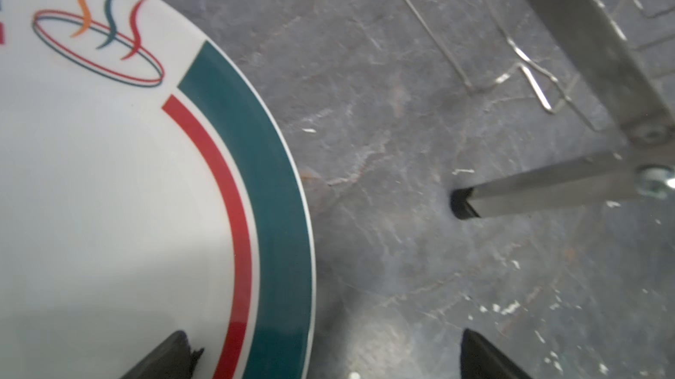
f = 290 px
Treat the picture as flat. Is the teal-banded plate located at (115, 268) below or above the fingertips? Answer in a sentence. In the picture, the teal-banded plate located at (115, 268) is above the fingertips.
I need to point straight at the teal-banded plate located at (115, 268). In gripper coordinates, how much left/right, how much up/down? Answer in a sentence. To center the teal-banded plate located at (115, 268) on the tool axis, the gripper moves 6.9 cm left and 2.0 cm up.
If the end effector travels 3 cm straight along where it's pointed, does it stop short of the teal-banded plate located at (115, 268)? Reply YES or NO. NO
